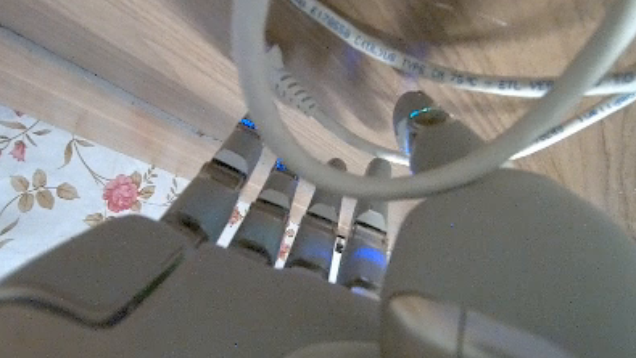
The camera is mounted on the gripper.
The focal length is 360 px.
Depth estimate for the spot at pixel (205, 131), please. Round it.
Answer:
31 centimetres
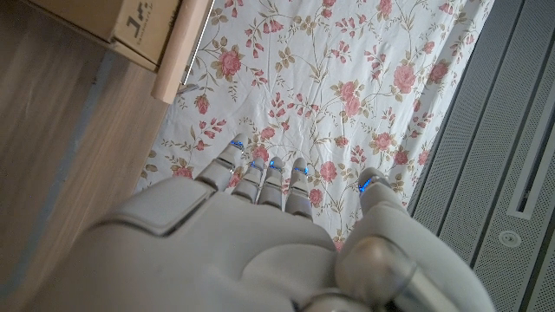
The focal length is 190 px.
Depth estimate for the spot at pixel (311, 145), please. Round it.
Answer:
61 centimetres
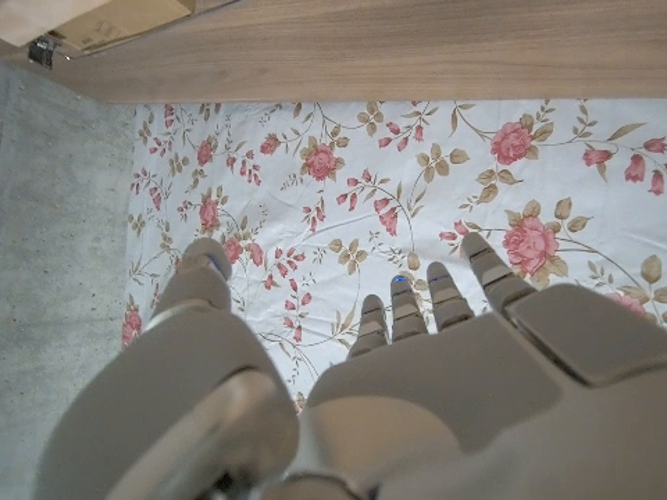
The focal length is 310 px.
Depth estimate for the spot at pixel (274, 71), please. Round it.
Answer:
46 centimetres
